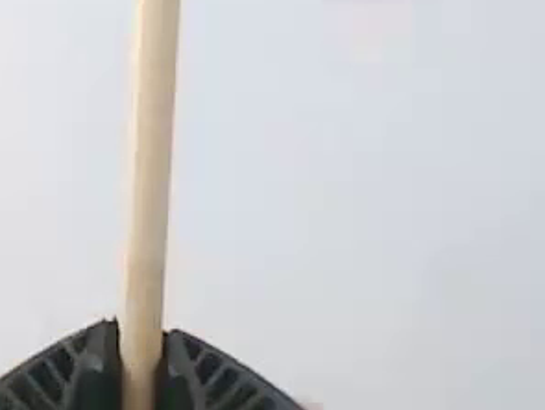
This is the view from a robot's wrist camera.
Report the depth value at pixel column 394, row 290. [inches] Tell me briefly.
Roughly 20.0 inches.
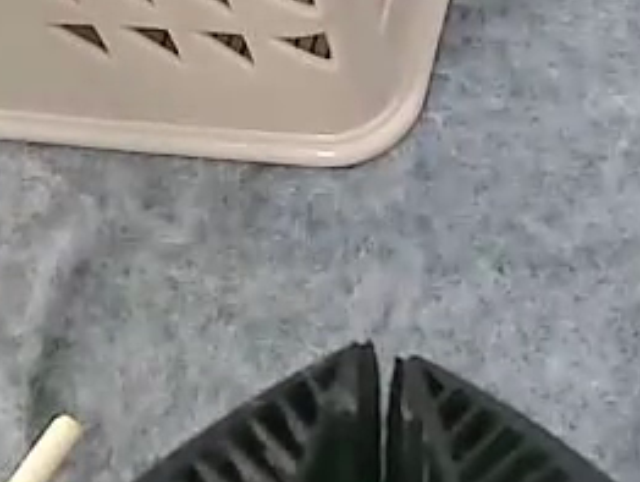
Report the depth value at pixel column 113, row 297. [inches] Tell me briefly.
Roughly 9.0 inches.
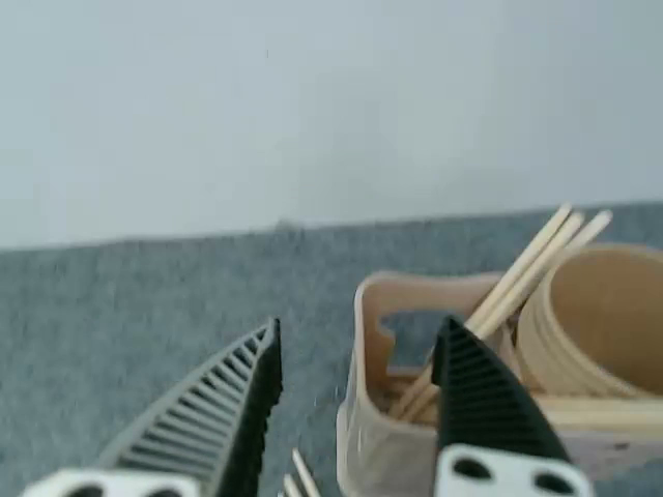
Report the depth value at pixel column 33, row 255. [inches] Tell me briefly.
Roughly 16.4 inches.
